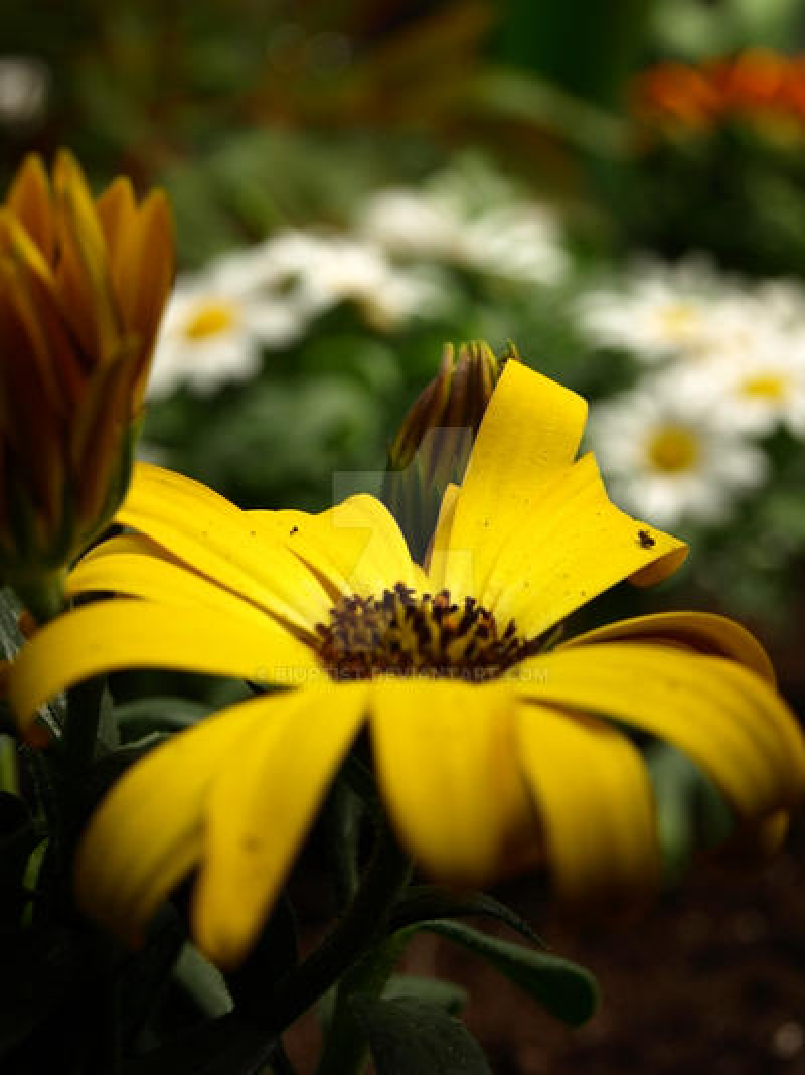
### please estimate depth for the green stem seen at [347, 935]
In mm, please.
151 mm

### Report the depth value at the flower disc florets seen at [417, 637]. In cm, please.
15.9 cm

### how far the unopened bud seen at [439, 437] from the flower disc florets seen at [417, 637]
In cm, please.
1.7 cm

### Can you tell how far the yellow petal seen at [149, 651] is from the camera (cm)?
13.4 cm

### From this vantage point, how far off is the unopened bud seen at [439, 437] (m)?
0.164 m

